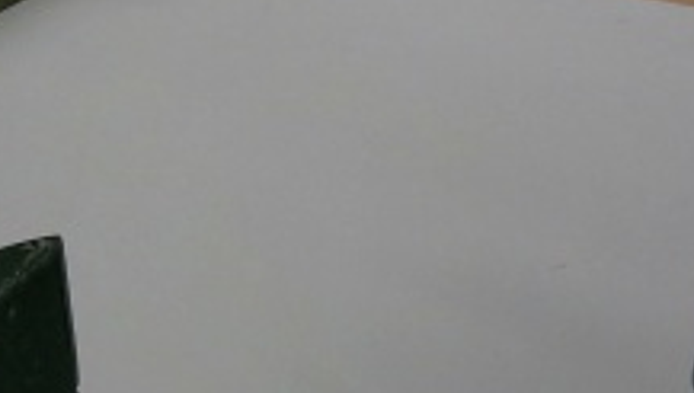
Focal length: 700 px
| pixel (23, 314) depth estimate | 7.6cm. |
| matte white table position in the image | (414, 158) |
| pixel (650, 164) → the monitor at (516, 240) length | Monitor not visible. |
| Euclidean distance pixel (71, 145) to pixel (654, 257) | 26.7cm. |
